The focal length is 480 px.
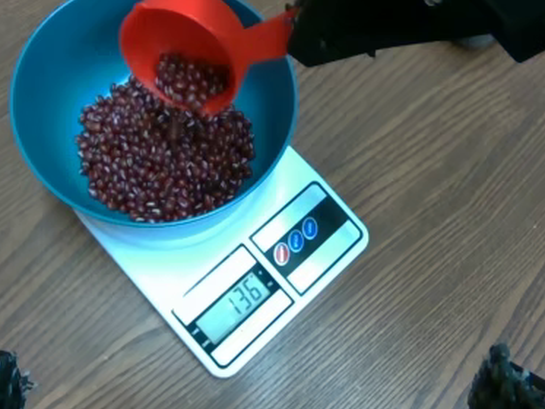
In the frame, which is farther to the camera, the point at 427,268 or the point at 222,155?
the point at 427,268

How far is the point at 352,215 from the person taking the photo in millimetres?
356

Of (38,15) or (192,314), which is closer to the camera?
(192,314)

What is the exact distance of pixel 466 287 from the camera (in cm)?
36.6

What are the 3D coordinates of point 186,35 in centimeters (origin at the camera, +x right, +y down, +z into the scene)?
(-4.1, -8.0, 22.4)

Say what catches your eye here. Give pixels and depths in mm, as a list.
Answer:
- wood tabletop (516,240): 384 mm
- white scale (140,265): 319 mm

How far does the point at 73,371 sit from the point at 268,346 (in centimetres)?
13.4

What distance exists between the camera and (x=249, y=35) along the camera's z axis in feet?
0.684

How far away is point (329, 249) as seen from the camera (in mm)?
346

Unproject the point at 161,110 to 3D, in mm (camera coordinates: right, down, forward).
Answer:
(-77, -65, 326)

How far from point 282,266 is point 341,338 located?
0.068 meters

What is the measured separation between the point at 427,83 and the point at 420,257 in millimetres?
159

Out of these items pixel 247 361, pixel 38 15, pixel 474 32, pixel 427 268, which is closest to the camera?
pixel 474 32

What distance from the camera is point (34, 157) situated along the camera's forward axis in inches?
10.37

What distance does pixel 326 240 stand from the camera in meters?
0.348

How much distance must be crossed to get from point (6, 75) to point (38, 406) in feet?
0.854

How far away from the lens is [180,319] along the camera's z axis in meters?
0.313

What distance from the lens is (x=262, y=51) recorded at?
213 mm
